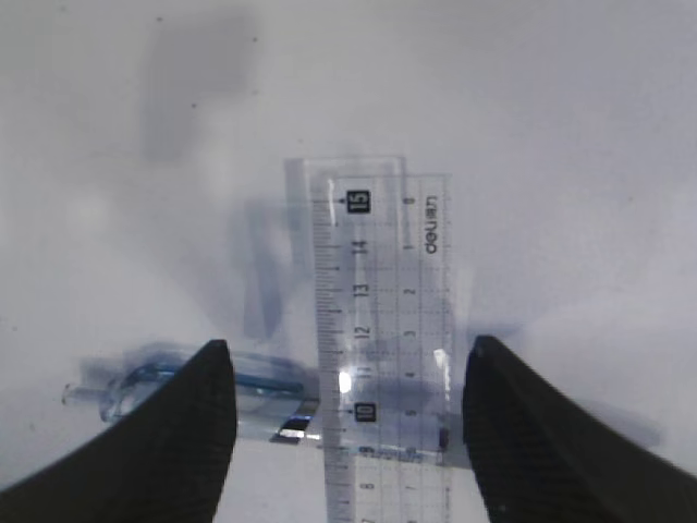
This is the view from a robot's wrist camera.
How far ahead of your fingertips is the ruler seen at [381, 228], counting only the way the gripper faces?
Roughly 0.007m ahead of the tips.
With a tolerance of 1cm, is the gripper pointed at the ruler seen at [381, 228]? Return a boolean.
False
